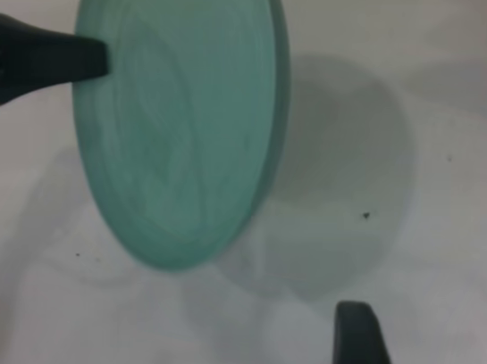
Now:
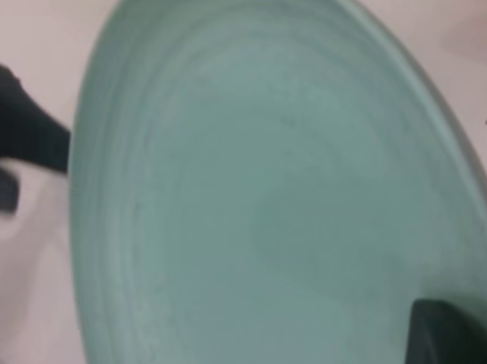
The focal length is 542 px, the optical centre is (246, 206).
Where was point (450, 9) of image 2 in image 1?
[415, 57]
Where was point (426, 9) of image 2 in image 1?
[393, 57]
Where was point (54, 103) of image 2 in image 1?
[37, 139]
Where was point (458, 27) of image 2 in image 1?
[422, 73]
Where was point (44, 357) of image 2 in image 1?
out of view
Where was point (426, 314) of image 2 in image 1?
on the gripper
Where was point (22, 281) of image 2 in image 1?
[5, 315]
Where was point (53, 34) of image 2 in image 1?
hidden
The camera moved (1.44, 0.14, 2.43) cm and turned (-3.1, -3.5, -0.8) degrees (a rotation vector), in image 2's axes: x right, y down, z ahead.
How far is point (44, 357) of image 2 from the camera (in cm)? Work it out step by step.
Same point in image 1: out of view, so can't triangulate
Estimated depth ≈ 51.0 cm
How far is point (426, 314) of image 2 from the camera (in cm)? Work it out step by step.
Same point in image 1: it moves with the camera, so can't triangulate
Estimated depth ≈ 11.6 cm
